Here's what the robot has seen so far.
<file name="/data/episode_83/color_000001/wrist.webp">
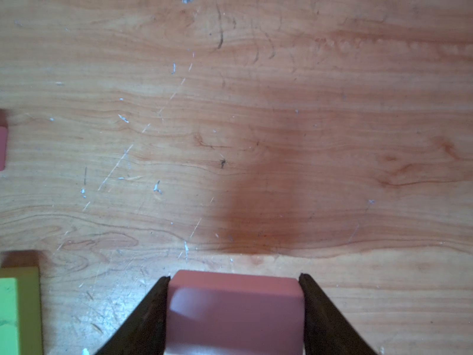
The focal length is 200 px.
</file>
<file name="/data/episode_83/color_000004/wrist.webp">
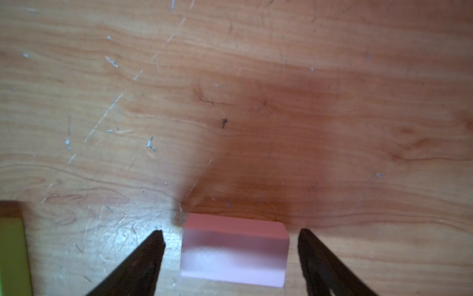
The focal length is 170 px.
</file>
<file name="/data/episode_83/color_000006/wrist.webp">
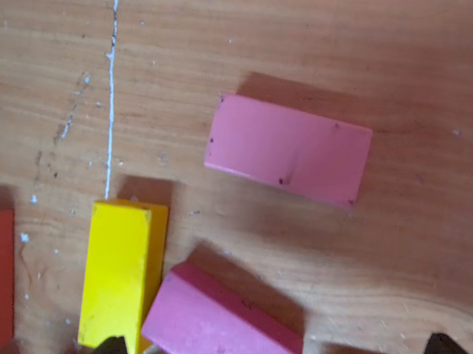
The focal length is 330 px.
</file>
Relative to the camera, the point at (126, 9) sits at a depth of 0.165 meters.
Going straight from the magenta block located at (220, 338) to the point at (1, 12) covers 0.191 meters.
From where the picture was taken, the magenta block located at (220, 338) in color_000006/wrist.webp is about 0.130 meters away.
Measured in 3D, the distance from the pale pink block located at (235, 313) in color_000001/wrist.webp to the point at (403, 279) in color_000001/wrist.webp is 0.124 meters.
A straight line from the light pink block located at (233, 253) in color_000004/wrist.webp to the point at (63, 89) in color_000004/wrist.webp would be 0.134 meters long.
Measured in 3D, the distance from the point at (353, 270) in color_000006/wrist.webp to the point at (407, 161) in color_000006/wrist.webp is 0.047 meters.
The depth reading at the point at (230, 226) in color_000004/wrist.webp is 0.093 meters.
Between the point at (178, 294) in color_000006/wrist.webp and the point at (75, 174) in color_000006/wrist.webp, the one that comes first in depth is the point at (178, 294) in color_000006/wrist.webp.
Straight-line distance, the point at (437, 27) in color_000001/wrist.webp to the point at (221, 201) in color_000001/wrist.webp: 0.176 meters.
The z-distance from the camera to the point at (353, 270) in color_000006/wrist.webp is 0.129 meters.
